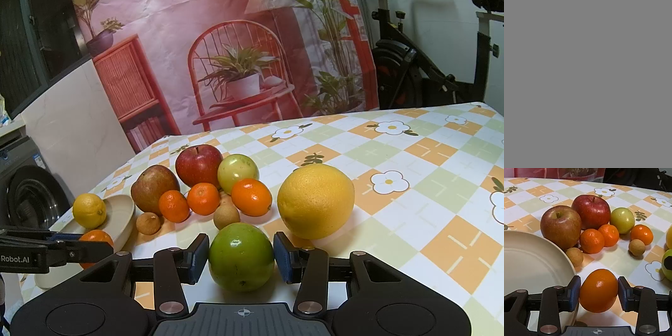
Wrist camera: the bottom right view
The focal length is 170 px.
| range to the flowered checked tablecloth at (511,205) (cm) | 34.7 |
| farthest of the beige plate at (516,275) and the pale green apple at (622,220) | pale green apple |
